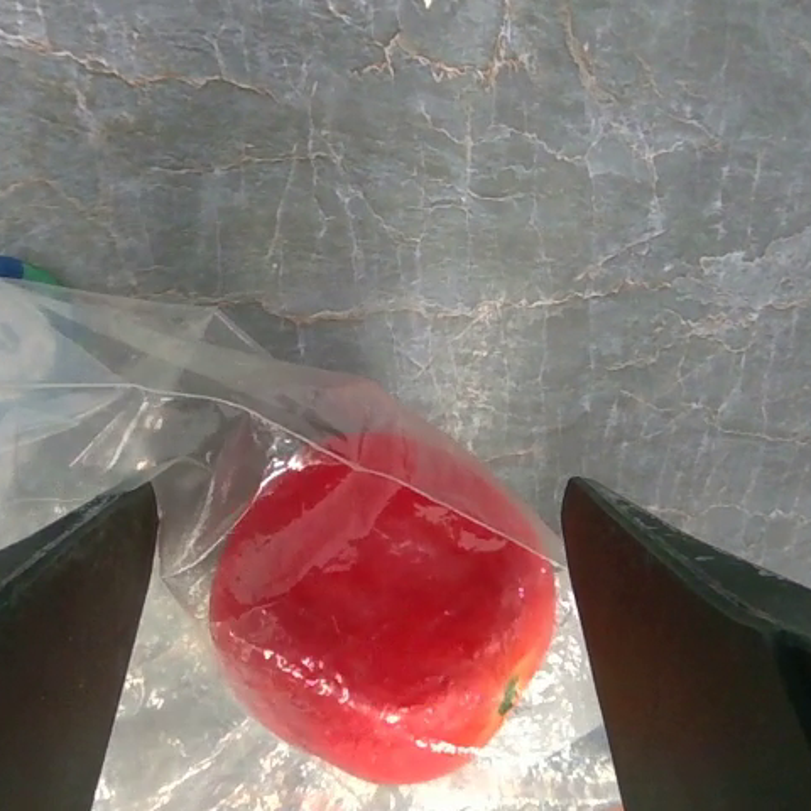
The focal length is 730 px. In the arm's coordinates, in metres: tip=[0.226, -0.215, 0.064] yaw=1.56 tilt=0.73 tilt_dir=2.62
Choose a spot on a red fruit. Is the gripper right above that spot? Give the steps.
Red fruit: at (384, 607)
Going straight down, the gripper lands at: (337, 481)
Error right in the image ≈ 0.004 m
Error up in the image ≈ -0.023 m
Image right, in the arm's axes = (cos(yaw), sin(yaw)) = (cos(1.56), sin(1.56)) = (0.011, 1.000)
Image up, in the arm's axes = (-sin(yaw), cos(yaw)) = (-1.000, 0.011)
Move = error right · image right + error up · image up = 0.004 · (0.011, 1.000) + (-0.023) · (-1.000, 0.011) = (0.023, 0.004) m
New position = tip + move = (0.226, -0.215) + (0.023, 0.004) = (0.249, -0.211) m
Distance to move = √(0.023² + 0.004²) = 0.023 m
Lined up (within 0.02 m)? 0.023 ≥ 0.02, so no
